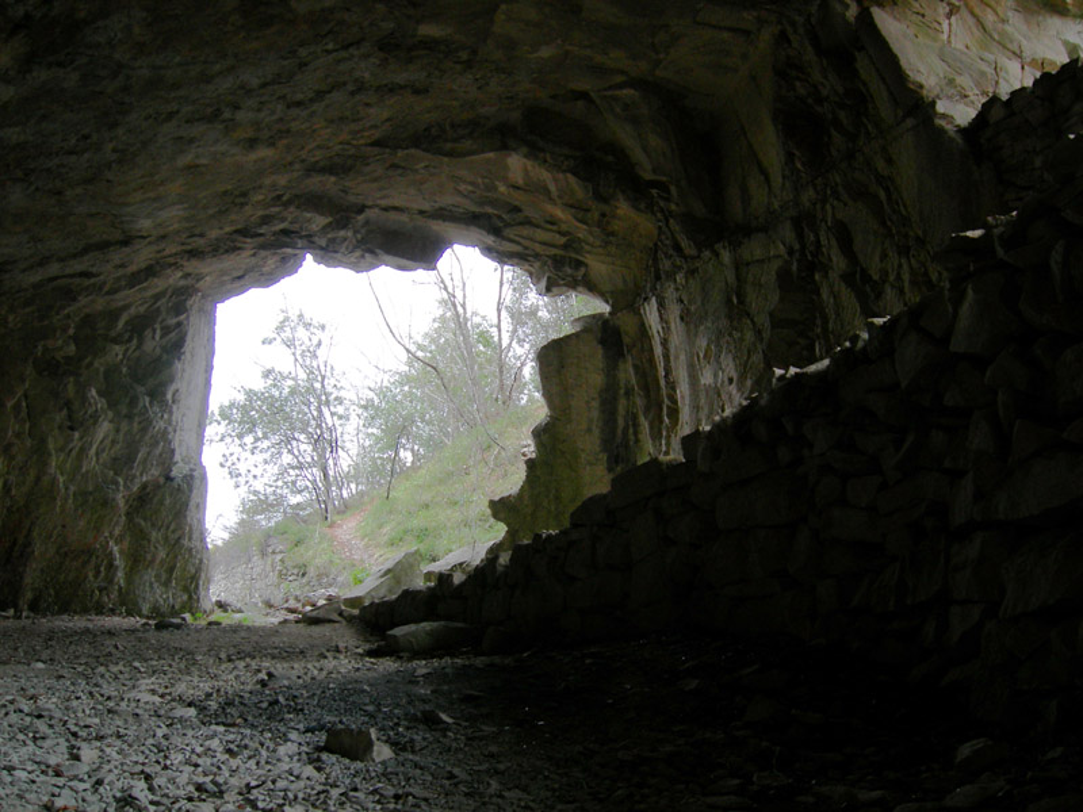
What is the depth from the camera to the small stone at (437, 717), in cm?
322.1
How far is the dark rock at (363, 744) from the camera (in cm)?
274.3
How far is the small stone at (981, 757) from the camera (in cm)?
201.4
